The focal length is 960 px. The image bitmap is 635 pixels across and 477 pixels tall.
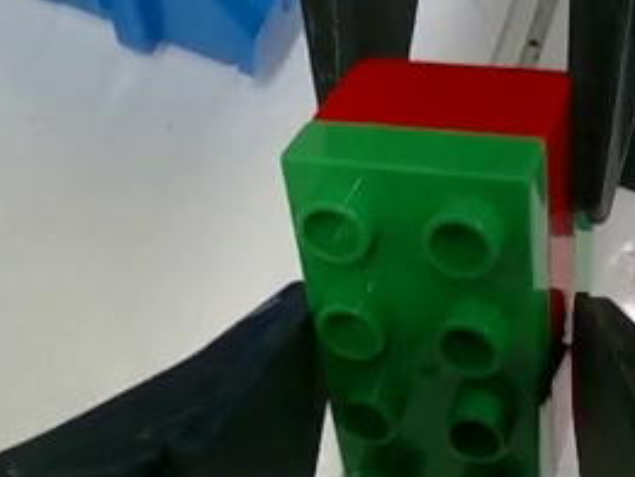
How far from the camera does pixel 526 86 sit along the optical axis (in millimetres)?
125

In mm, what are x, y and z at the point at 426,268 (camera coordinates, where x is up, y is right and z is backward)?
(-4, 14, -121)

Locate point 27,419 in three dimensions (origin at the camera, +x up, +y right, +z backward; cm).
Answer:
(-7.7, -12.0, -43.5)

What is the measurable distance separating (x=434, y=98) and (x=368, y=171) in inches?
0.70

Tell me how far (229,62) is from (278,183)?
6.8 centimetres

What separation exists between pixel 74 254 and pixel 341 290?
351 mm

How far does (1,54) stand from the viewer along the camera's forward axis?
494 mm

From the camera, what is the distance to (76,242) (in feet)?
1.518

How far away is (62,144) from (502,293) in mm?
390

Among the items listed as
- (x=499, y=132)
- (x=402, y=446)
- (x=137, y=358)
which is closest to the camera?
(x=499, y=132)

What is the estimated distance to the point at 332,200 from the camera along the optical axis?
11.6 centimetres

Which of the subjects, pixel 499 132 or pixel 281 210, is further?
pixel 281 210

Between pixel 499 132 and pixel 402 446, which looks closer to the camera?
pixel 499 132

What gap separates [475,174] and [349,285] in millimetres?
25

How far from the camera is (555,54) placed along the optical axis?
513 millimetres

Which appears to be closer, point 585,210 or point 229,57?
point 585,210

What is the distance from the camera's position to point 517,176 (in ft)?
0.358

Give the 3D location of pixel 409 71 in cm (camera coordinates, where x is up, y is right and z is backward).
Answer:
(2.3, 1.3, -13.3)

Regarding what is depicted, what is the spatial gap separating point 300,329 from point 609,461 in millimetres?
46

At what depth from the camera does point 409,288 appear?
123mm

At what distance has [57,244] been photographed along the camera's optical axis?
462 mm

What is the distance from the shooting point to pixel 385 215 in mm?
118

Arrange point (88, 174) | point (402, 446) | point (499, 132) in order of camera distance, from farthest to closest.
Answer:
1. point (88, 174)
2. point (402, 446)
3. point (499, 132)
